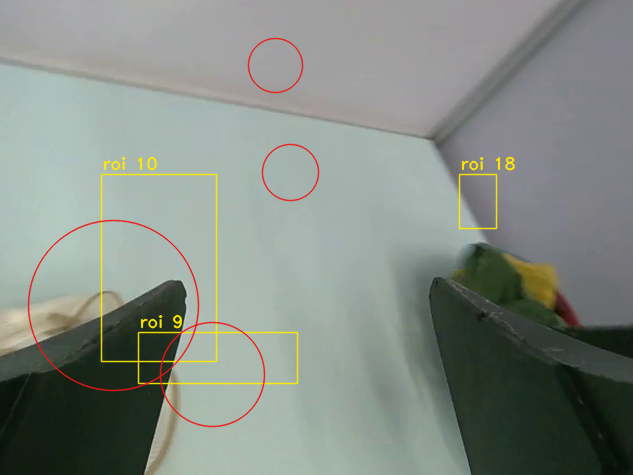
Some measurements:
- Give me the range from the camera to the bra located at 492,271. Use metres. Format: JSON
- {"value_m": 0.611}
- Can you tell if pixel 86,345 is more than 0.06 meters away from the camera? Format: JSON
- {"value": true}
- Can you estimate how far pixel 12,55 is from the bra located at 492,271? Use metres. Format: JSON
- {"value_m": 0.705}
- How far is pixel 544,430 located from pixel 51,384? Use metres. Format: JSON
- {"value_m": 0.090}
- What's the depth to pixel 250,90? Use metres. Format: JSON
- {"value_m": 0.725}
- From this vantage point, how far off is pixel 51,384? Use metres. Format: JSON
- {"value_m": 0.073}
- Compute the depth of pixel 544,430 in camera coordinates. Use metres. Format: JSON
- {"value_m": 0.080}
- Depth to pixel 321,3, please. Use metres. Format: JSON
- {"value_m": 0.627}
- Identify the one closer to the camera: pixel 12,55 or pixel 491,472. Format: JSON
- {"value": "pixel 491,472"}
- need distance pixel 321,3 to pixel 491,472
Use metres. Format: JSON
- {"value_m": 0.663}
